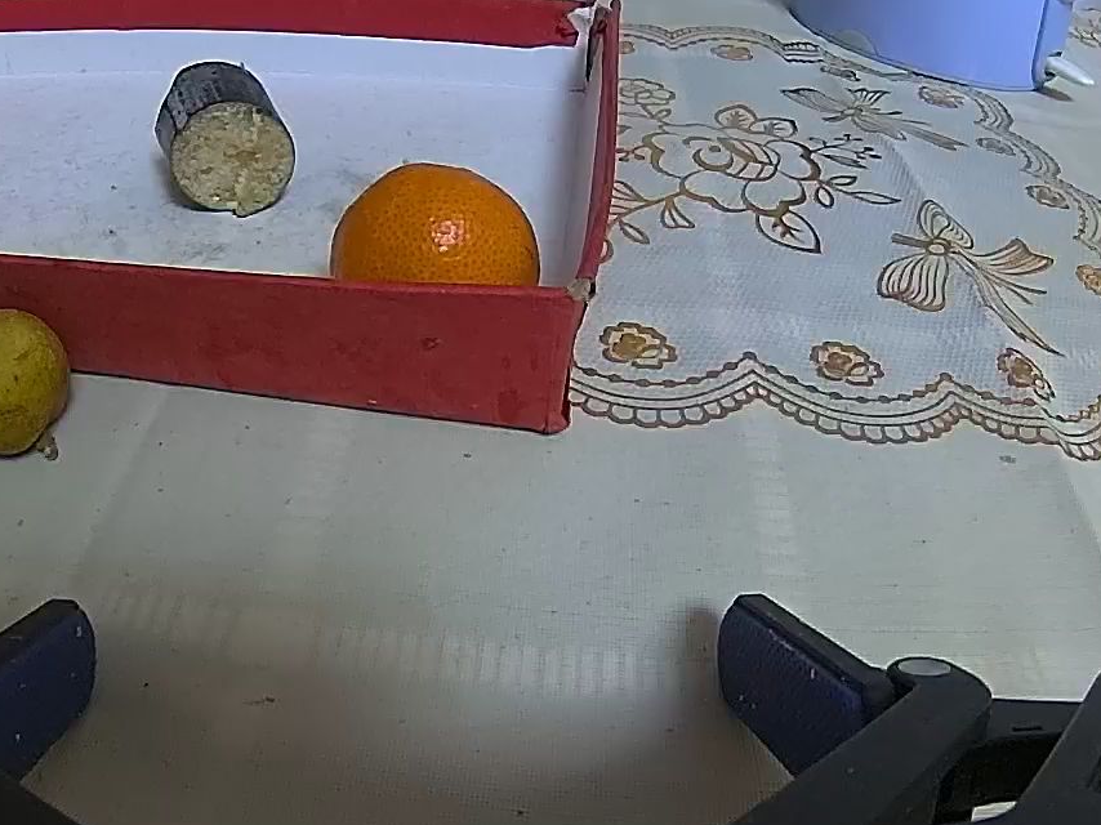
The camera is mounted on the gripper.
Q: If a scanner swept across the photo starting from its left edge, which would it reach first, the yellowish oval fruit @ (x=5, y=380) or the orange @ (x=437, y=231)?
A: the yellowish oval fruit
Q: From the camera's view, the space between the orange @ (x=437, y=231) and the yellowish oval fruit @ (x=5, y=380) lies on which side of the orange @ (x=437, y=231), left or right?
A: left
